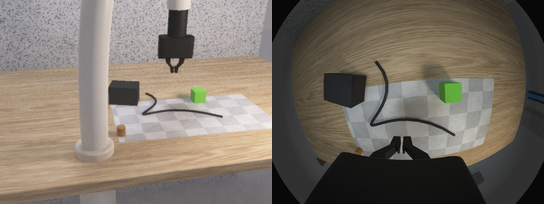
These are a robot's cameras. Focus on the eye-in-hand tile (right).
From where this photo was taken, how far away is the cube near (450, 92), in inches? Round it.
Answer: I'd say 6 inches.
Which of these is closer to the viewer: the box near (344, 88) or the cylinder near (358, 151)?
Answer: I'd say the box.
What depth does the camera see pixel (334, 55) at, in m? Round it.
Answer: About 0.18 metres.
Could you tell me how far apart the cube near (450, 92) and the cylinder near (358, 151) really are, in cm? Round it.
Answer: Close to 31 centimetres.
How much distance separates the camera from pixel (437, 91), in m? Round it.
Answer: Looks like 0.20 metres.
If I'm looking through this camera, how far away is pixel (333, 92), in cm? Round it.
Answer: Its depth is about 15 centimetres.
